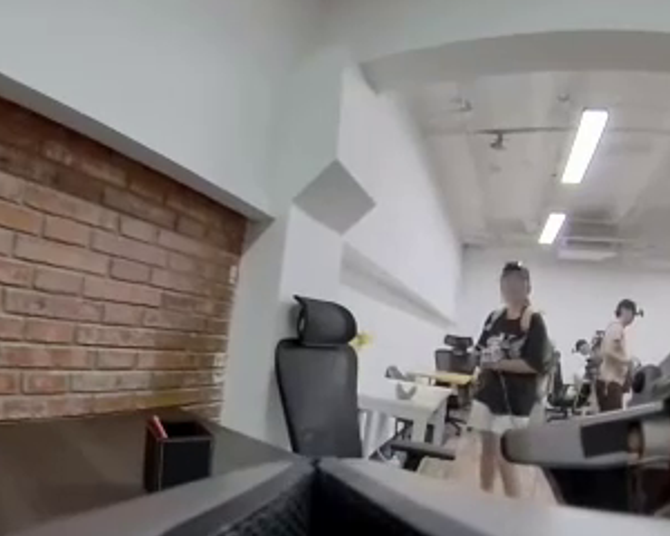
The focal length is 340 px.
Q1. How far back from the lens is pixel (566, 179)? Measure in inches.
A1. 126.9 in

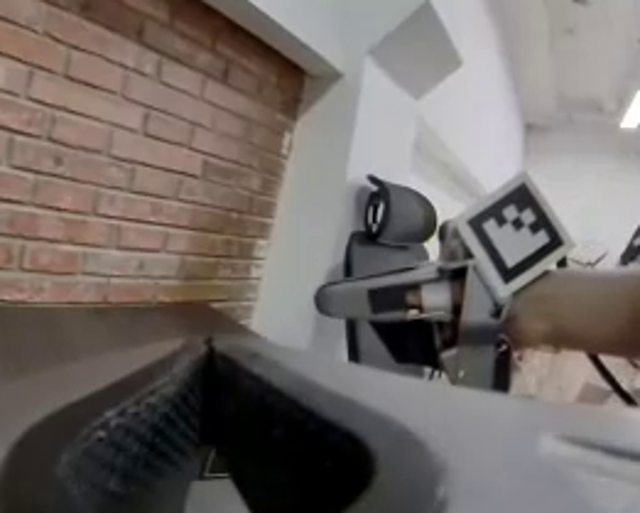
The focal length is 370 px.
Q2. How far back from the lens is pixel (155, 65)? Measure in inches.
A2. 23.9 in

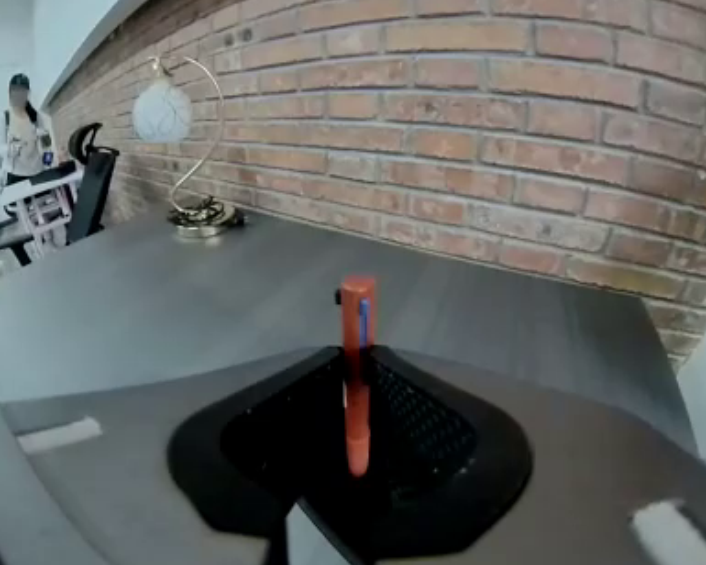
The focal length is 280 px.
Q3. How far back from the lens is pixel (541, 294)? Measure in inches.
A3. 16.3 in

